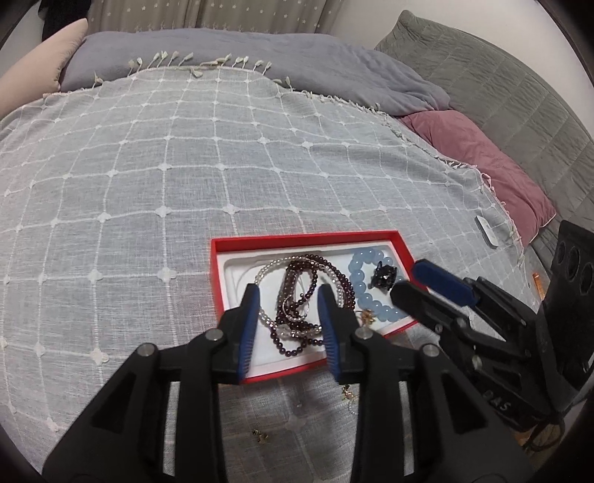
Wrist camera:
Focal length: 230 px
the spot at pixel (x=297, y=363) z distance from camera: 12.1 centimeters
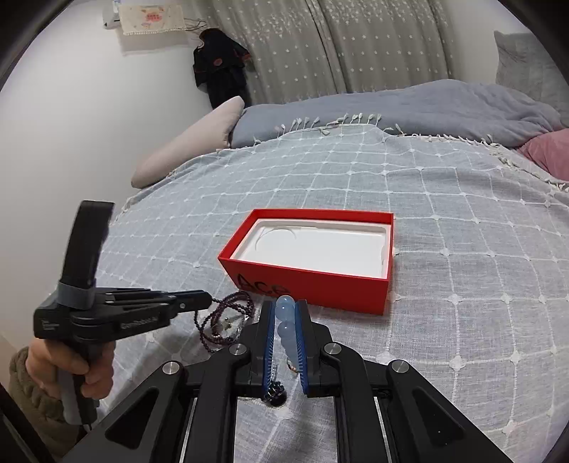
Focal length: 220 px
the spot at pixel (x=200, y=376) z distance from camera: 6.5 centimeters
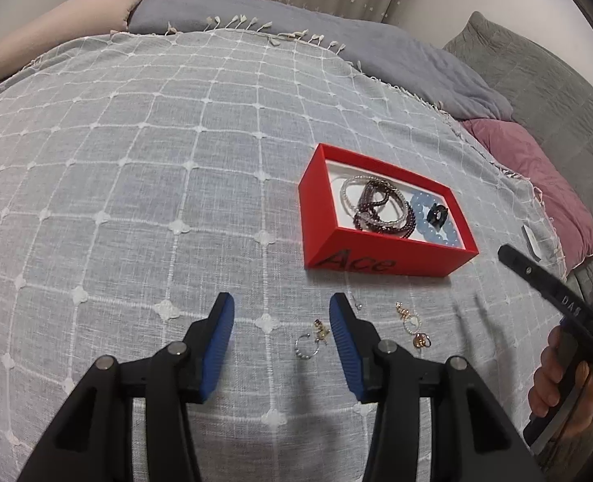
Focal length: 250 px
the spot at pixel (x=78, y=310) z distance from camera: 12.4 centimeters
